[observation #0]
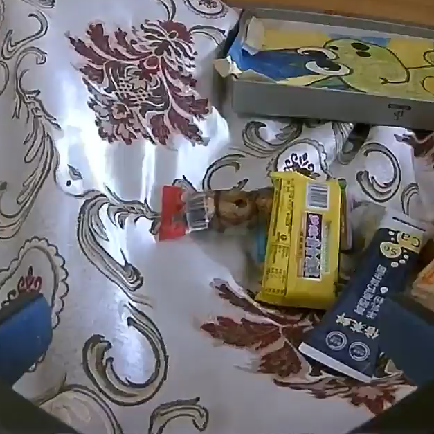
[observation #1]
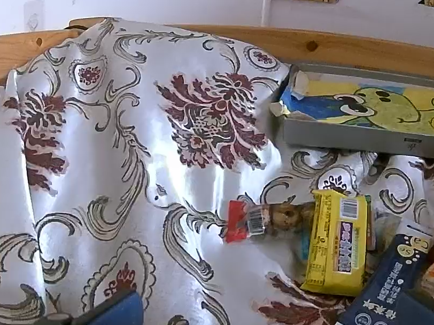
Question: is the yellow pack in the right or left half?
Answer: right

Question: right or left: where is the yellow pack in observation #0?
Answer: right

